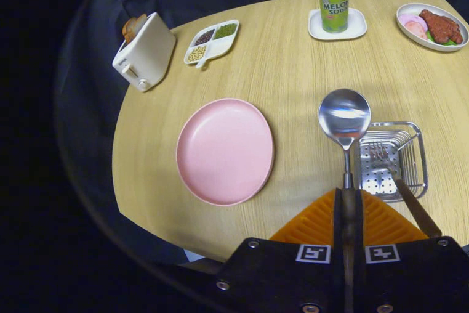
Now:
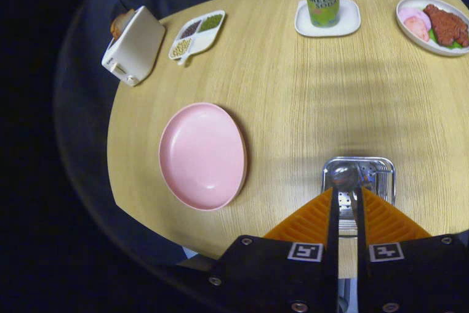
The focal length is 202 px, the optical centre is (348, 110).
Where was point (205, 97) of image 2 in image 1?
[226, 95]
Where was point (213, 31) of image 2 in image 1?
[229, 37]
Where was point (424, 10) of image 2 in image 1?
[420, 14]
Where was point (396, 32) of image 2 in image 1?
[398, 34]
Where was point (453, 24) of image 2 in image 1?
[446, 25]
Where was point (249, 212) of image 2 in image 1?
[274, 204]
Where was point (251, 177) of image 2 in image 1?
[277, 166]
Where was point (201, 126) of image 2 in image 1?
[226, 119]
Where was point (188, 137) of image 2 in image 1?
[211, 130]
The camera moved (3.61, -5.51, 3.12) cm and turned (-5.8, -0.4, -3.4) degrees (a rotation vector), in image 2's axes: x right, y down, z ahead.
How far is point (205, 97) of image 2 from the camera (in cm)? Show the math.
Match in image 1: (226, 95)
Lens distortion: too large to triangulate
Estimated depth ~ 32.4 cm
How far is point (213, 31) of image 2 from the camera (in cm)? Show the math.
Match in image 1: (229, 37)
Lens distortion: too large to triangulate
Estimated depth ~ 37.0 cm
